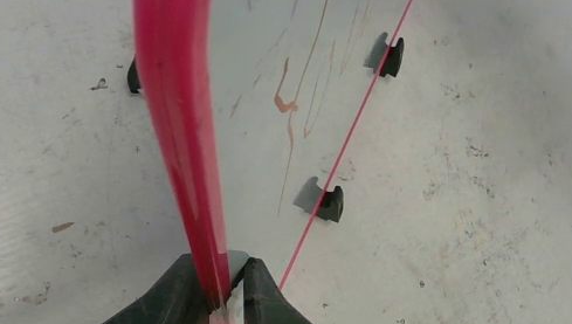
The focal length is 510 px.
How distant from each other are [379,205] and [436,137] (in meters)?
0.094

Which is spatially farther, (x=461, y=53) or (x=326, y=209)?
(x=461, y=53)

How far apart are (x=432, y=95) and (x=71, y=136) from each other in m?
0.309

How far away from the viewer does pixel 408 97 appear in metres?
0.448

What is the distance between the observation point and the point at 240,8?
375mm

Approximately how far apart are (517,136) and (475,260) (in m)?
0.143

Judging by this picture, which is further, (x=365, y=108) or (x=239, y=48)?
(x=365, y=108)

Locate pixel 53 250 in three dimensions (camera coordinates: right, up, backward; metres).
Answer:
(-0.132, -0.050, -0.273)

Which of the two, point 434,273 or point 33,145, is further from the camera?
point 434,273

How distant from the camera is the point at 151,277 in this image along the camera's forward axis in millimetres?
298

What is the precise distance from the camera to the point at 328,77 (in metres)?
0.408

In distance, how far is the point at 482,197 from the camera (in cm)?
46.6

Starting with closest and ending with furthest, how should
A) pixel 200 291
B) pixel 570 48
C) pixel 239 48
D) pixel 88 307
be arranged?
pixel 200 291
pixel 88 307
pixel 239 48
pixel 570 48

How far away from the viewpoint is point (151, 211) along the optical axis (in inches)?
12.13

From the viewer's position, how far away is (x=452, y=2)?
51.0cm

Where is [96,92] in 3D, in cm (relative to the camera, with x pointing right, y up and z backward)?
(-11.8, 4.3, -31.0)

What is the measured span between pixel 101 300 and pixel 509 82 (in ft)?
1.433

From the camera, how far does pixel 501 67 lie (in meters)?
0.524

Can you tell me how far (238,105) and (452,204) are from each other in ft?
0.686

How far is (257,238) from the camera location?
0.341 meters

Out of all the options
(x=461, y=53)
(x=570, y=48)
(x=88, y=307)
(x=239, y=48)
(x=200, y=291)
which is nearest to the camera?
(x=200, y=291)

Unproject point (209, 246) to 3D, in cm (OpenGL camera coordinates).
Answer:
(-1.6, -1.8, -10.6)

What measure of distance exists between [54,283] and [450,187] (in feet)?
1.075
